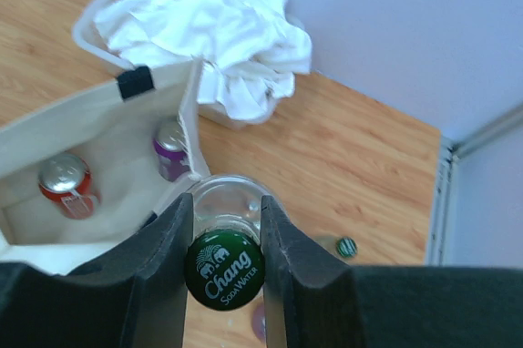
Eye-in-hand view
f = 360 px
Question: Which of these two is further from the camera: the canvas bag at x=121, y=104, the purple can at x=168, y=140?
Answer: purple can

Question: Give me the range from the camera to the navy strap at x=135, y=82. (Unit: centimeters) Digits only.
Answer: 38.0

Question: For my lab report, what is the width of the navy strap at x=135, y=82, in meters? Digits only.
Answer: 0.036

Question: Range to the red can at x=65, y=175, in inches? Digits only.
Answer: 17.6

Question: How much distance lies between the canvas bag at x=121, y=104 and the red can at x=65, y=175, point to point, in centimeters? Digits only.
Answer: 13.6

